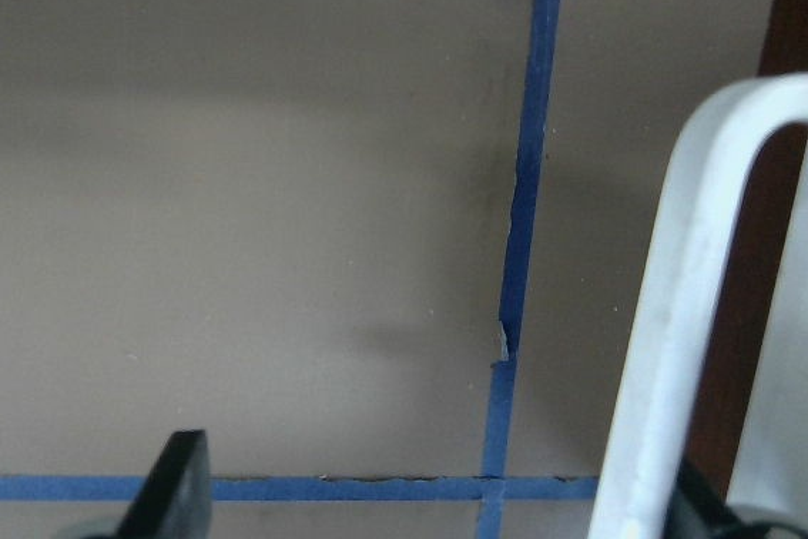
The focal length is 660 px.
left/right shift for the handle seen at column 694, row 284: right: 4.5 cm
